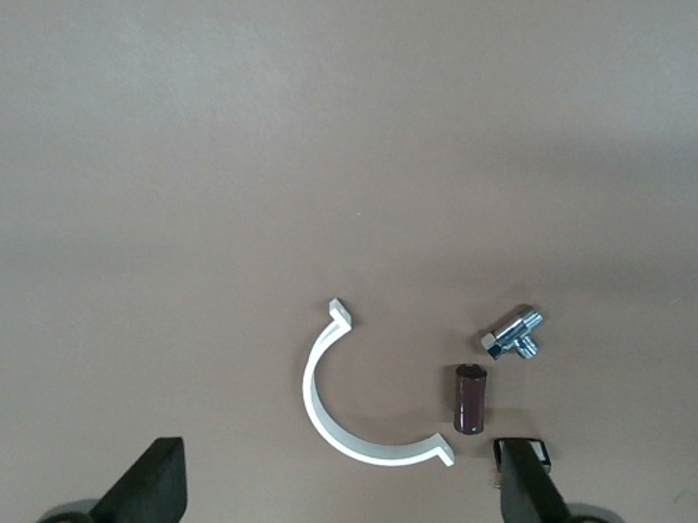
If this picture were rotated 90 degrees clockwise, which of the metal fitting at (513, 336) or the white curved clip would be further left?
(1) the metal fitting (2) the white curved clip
2

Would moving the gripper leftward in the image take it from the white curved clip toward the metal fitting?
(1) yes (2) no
2

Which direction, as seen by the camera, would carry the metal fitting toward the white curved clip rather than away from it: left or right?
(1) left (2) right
1

